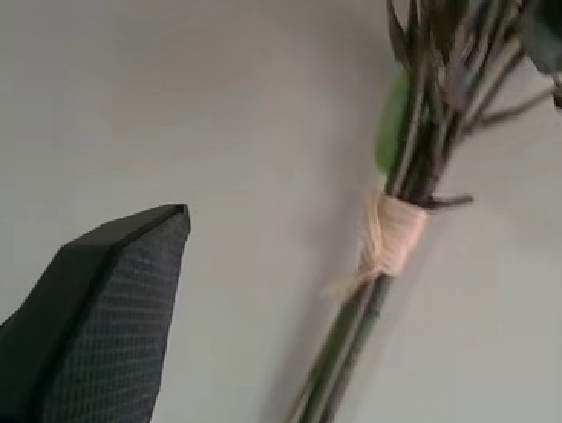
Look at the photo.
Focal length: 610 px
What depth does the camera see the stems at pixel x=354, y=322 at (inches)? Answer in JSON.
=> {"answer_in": 7.2}
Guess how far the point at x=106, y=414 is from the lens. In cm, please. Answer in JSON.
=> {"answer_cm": 7.4}
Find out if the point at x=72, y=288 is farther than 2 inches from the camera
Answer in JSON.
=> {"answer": true}
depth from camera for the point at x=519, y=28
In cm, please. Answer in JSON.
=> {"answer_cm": 14.7}
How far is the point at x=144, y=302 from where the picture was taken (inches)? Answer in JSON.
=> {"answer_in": 3.4}
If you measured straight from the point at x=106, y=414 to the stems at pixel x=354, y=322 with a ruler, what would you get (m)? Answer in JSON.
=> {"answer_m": 0.117}
